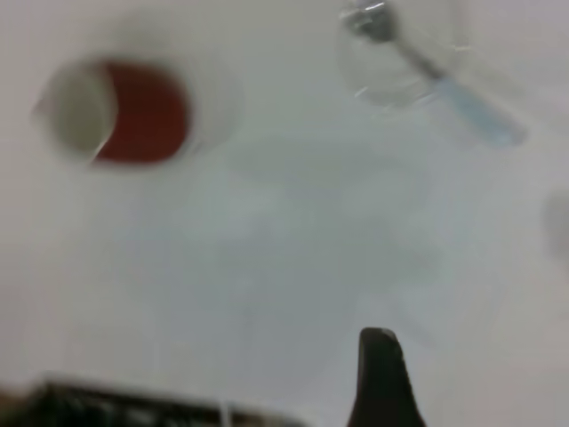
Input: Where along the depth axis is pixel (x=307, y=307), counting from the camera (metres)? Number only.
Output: 0.441
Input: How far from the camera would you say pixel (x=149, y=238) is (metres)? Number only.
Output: 0.513
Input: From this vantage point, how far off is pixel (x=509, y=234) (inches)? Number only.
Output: 14.2
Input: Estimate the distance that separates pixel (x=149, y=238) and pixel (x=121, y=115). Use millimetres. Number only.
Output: 152
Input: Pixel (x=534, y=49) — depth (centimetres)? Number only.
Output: 33.6
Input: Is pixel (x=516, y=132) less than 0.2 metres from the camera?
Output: no
